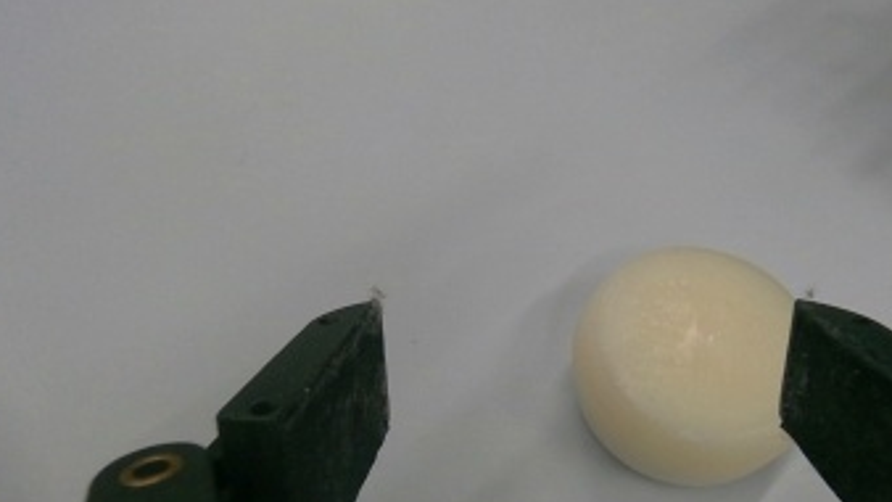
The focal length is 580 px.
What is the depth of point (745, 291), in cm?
16.1
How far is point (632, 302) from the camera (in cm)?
15.8
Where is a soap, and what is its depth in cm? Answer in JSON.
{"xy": [684, 360], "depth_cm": 14.9}
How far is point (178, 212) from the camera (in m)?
0.212
